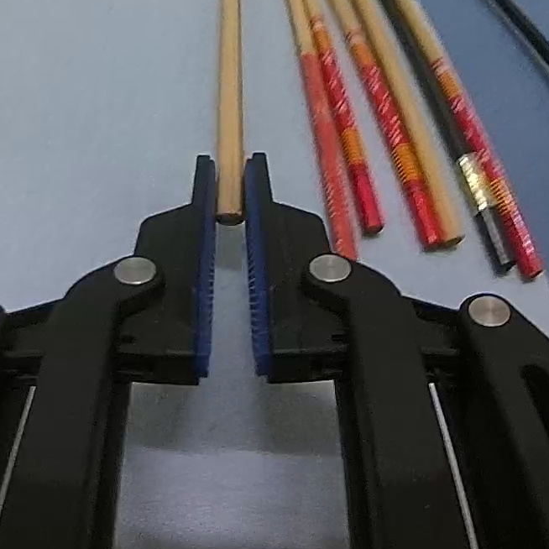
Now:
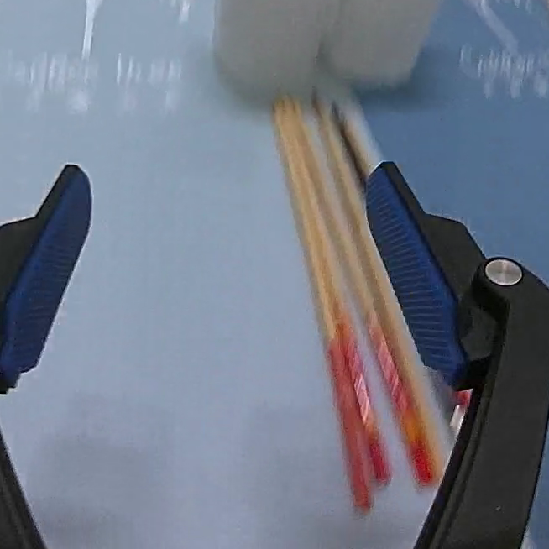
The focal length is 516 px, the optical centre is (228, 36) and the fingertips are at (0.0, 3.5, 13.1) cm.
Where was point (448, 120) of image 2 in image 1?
out of view
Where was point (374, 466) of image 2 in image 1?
[360, 204]
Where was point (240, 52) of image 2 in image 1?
out of view
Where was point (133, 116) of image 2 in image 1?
out of view
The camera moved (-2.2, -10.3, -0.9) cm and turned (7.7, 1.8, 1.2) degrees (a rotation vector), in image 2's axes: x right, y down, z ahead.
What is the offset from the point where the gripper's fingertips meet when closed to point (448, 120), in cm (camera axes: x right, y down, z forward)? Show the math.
Match in image 1: out of view, so can't triangulate
Depth by eye ≈ 31.9 cm
Right of the camera ≈ 14.7 cm
Down from the camera ≈ 5.6 cm
From the fingertips = (right, down, depth) - fingertips = (14.7, 5.6, 31.9) - (0.0, 3.5, 13.1) = (14.7, 2.1, 18.8) cm
Between the fingers? no
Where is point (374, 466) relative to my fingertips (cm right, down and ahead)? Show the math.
Match in image 1: (360, 204)
Lens distortion: too large to triangulate
Depth by eye ≈ 14.5 cm
Right of the camera ≈ 5.8 cm
Down from the camera ≈ 17.1 cm
From the fingertips = (right, down, depth) - fingertips = (5.8, 17.1, 14.5) - (0.0, 3.5, 13.1) = (5.8, 13.6, 1.4) cm
Between the fingers? no
